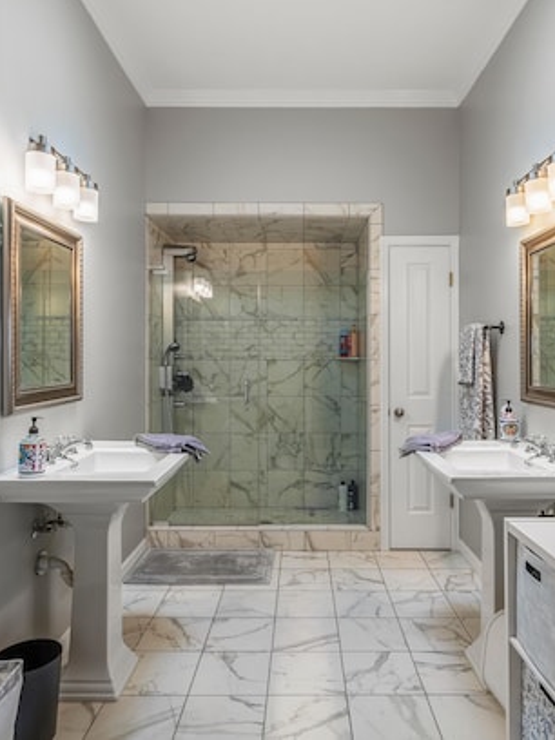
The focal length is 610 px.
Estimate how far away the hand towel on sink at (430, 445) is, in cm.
284.6
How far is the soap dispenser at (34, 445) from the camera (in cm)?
217.4
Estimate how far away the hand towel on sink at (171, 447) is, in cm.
274.4
